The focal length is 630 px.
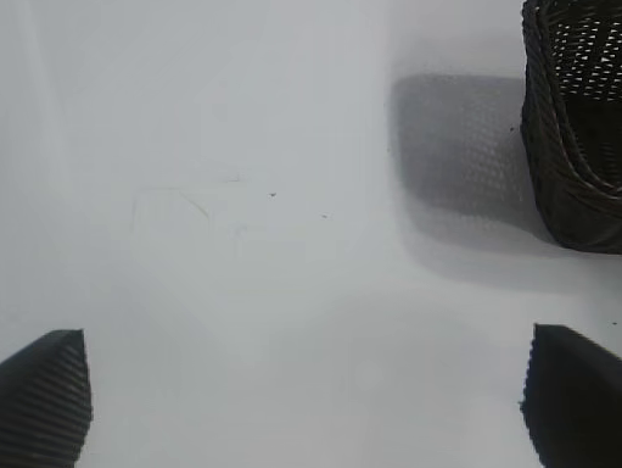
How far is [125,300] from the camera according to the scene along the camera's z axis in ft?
1.33

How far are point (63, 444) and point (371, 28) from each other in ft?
1.70

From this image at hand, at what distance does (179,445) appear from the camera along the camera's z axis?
354mm

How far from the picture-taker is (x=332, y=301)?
40.9 centimetres

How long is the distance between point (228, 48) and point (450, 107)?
0.20 metres

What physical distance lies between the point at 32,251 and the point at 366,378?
236 millimetres

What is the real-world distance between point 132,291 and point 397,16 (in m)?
0.35

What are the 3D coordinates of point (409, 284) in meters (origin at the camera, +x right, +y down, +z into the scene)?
(0.065, 0.034, 0.418)

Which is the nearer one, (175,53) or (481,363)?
(481,363)

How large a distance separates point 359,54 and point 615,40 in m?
0.20

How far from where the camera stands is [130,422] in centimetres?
36.0

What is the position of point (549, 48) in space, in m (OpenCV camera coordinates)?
(0.158, -0.123, 0.418)

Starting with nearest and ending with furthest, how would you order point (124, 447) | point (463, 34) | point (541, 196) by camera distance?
point (124, 447) → point (541, 196) → point (463, 34)

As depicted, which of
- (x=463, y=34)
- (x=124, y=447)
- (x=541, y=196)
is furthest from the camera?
(x=463, y=34)

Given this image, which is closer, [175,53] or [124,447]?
[124,447]

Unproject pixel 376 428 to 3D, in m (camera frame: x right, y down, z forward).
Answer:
(0.038, 0.111, 0.362)

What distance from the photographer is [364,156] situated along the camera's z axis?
1.579ft

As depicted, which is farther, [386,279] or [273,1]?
[273,1]

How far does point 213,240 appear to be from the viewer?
0.43m

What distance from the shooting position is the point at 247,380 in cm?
37.6

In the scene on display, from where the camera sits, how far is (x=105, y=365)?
1.243 ft

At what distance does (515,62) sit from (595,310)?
0.794 ft

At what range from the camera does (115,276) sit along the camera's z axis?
1.360 feet
